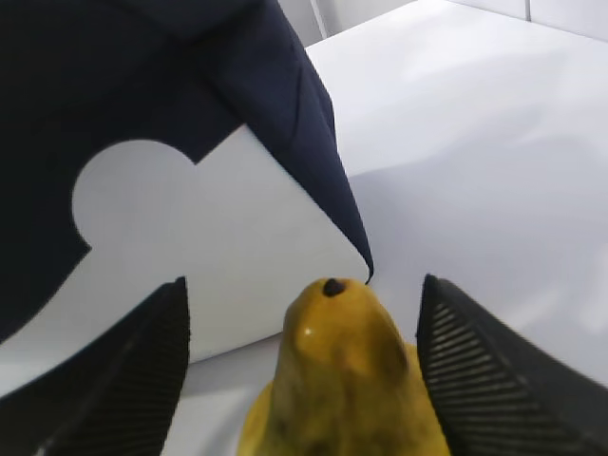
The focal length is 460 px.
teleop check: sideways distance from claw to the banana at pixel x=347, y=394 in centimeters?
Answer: 1.0 centimetres to the right.
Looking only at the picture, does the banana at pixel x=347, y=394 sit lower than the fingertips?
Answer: Yes.
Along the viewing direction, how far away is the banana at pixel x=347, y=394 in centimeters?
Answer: 10.7 centimetres.
